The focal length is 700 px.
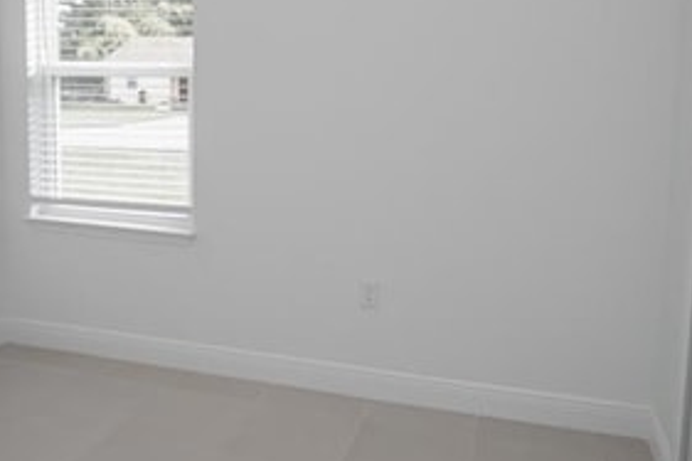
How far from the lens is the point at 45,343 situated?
11.8ft

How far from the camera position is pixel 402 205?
3.03m

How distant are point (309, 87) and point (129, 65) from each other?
37.3 inches

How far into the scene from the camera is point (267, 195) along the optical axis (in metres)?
3.17

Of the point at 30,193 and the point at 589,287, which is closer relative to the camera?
the point at 589,287

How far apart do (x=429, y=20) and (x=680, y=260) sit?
1279 mm

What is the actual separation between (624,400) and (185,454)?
174 centimetres

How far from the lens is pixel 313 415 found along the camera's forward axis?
3.06 m

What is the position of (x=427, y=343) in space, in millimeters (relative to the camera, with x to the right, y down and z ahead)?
(331, 471, 3134)

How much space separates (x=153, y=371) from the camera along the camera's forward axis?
11.2 ft

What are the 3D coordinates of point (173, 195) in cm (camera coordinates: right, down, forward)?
(-85, -18, 334)

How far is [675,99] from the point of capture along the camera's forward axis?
271cm

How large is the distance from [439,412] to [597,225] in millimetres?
1023

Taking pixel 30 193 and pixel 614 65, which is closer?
pixel 614 65

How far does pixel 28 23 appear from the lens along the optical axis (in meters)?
3.30

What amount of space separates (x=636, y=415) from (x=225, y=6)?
2407 mm

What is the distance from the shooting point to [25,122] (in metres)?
3.41

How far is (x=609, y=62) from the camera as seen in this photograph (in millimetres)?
2750

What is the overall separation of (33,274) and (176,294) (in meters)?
0.83

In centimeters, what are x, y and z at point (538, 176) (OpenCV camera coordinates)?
(76, -23, 289)
